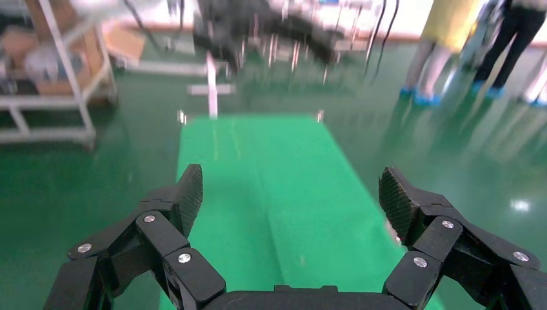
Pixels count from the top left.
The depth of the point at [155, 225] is 9.7 centimetres.
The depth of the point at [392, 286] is 7.3 centimetres.
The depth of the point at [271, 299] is 6.7 centimetres.
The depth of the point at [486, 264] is 8.8 centimetres.
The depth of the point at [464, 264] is 9.3 centimetres.
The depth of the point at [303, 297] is 6.8 centimetres.
